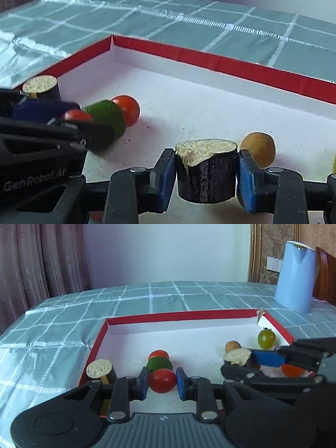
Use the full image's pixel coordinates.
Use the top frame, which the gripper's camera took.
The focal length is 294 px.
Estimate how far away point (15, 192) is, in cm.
7.9
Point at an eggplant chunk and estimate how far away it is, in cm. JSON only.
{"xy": [207, 169], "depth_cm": 12.2}
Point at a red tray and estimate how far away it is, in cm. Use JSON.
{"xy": [250, 68], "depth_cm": 27.7}
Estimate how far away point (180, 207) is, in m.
0.17
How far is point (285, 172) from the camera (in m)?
0.09
